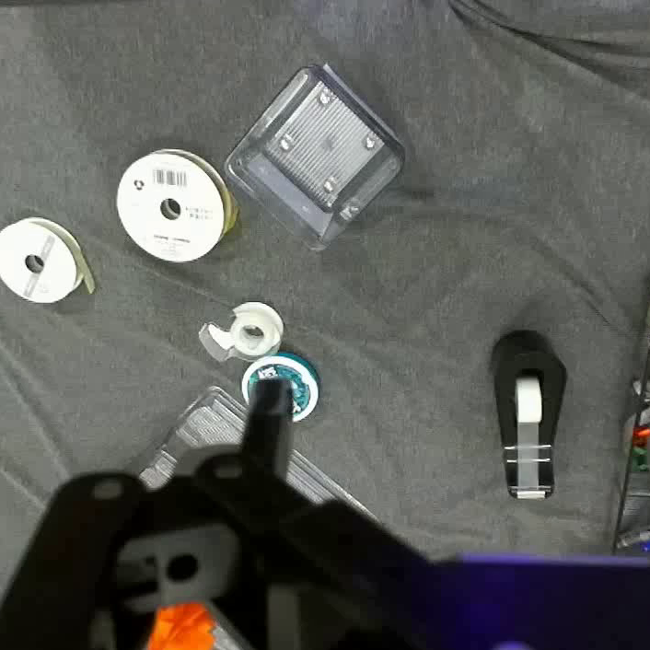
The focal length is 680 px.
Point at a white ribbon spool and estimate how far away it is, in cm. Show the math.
Position in the image: (150, 206)
Endpoints: (131, 163), (214, 246)
Size in the image = sqrt((214 - 131)^2 + (246 - 163)^2) = 117 px
Actual size: about 10.4 cm
Depth = focal length * actual size / size in the image = 680 * 10.4 / 117 = 60.4 cm
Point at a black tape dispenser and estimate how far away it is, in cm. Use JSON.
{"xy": [528, 423], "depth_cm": 61.3}
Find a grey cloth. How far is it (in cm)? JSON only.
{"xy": [453, 295], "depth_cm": 64.7}
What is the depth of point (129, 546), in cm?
9.9
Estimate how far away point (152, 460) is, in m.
0.787
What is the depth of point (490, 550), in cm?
79.1
